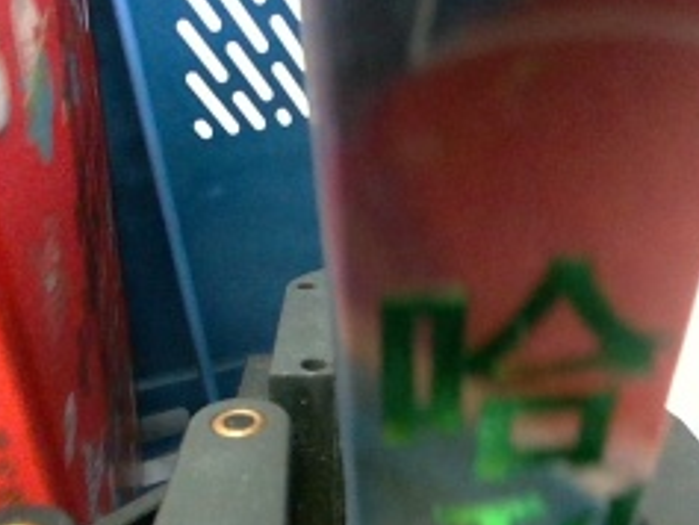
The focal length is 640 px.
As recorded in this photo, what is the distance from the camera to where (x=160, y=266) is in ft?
0.937

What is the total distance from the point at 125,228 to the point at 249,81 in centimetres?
8.2

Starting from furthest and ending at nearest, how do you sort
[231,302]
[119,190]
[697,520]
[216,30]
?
[231,302] → [119,190] → [216,30] → [697,520]

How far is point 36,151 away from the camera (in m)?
0.095

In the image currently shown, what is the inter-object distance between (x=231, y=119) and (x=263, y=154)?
0.067 feet

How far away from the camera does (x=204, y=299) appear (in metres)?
0.300

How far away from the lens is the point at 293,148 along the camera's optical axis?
0.876ft

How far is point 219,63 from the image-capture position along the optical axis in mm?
240

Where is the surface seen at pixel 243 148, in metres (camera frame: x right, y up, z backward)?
(-0.043, 0.046, -0.262)

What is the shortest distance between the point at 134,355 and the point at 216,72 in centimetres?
14.2

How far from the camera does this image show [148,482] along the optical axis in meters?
0.279

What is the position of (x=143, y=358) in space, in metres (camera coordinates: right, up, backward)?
(-0.102, -0.047, -0.314)

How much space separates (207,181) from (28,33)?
17.0 centimetres

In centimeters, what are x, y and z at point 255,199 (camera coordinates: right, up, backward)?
(-4.1, 2.7, -27.6)

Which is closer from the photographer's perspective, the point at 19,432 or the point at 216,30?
the point at 19,432

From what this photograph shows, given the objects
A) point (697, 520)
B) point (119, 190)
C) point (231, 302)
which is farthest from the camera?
point (231, 302)

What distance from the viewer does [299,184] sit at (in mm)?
277

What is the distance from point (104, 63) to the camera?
0.742 ft

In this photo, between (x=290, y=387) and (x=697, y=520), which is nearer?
(x=697, y=520)

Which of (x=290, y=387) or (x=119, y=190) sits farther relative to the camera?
(x=119, y=190)

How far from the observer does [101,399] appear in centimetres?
15.5

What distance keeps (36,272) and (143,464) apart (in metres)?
0.219

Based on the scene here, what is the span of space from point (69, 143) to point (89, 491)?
71mm
